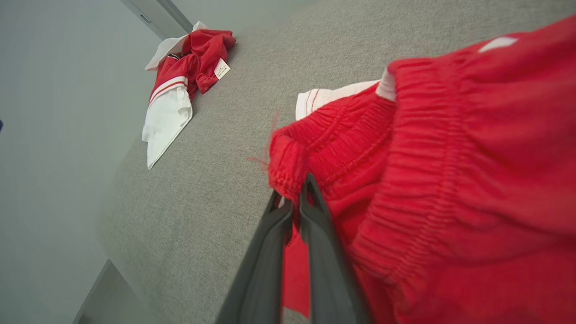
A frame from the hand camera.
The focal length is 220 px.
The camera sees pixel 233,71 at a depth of 31.6 cm.
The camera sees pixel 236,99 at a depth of 27.0 cm.
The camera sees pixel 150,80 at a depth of 73.7 cm.
